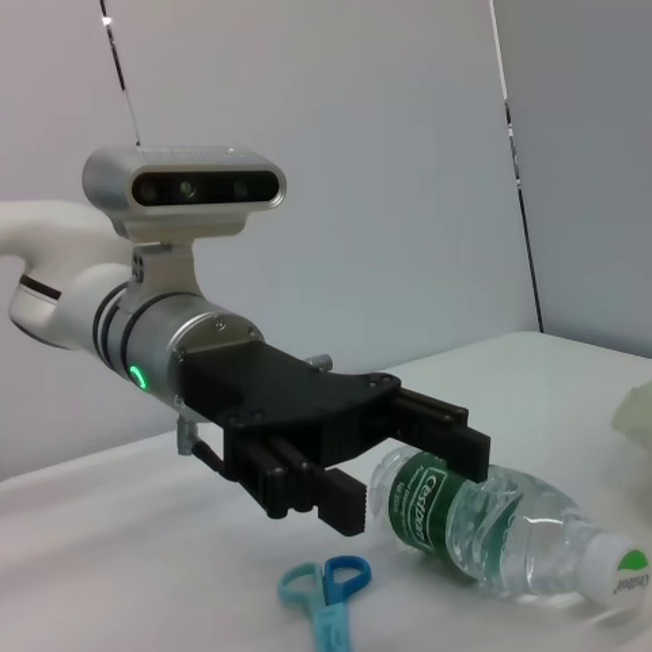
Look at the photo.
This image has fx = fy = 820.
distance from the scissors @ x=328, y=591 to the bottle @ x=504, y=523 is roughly 11.5 cm
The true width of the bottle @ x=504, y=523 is 6.3 cm.
